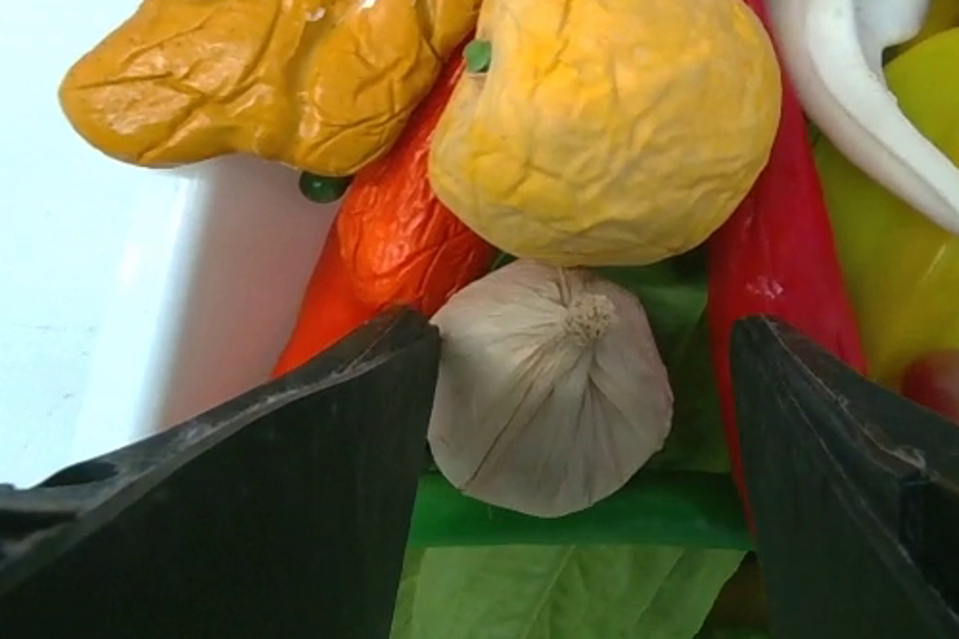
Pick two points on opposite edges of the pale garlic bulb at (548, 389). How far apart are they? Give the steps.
True span ≈ 4.2 cm
Edges: (438, 387), (670, 392)
Span in the image = √((670 - 438)² + (392 - 387)²) = 232 px
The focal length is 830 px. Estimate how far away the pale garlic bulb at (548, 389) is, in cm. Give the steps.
Distance = focal length × true span / span in the image = 830 × 4.2 / 232 = 15.0 cm
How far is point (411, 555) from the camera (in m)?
0.171
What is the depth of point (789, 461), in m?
0.107
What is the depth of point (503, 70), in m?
0.126
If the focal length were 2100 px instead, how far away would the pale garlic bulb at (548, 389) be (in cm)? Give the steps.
Distance = focal length × true span / span in the image = 2100 × 4.2 / 232 = 38.0 cm
